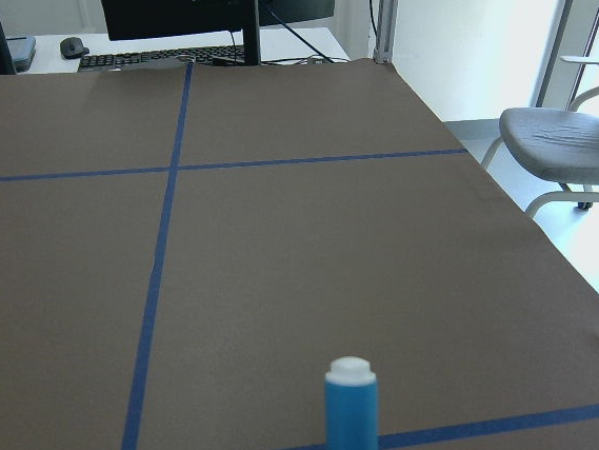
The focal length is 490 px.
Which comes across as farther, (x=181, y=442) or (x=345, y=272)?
(x=345, y=272)

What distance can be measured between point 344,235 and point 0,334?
12.78 inches

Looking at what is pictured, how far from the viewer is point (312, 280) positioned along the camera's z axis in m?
0.459

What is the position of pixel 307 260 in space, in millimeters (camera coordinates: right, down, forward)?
(8, 36, 483)

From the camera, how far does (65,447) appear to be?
0.328 m

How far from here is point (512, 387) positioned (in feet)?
1.202

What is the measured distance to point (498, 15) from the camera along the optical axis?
83.26 inches

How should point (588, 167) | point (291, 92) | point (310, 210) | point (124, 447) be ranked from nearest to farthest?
1. point (124, 447)
2. point (310, 210)
3. point (291, 92)
4. point (588, 167)

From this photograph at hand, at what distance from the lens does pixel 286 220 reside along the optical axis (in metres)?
0.538

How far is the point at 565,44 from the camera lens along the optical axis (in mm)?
2170

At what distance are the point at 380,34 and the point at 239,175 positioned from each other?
50.1cm

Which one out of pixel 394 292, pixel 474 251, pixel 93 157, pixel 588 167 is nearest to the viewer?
pixel 394 292

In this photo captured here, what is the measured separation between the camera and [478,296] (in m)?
0.444

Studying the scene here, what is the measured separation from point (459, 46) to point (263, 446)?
222.7 cm

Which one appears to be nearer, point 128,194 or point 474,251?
point 474,251

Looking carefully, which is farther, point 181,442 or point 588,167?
point 588,167

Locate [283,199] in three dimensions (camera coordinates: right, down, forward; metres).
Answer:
(-0.019, -0.030, 0.574)

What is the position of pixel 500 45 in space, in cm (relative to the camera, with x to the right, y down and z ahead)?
(92.9, -82.7, 220.8)

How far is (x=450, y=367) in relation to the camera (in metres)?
0.381

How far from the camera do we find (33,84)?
0.863 m

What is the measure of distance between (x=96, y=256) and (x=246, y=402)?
9.04 inches

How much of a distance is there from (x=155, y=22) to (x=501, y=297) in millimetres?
1052

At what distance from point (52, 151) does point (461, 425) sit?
0.603 meters
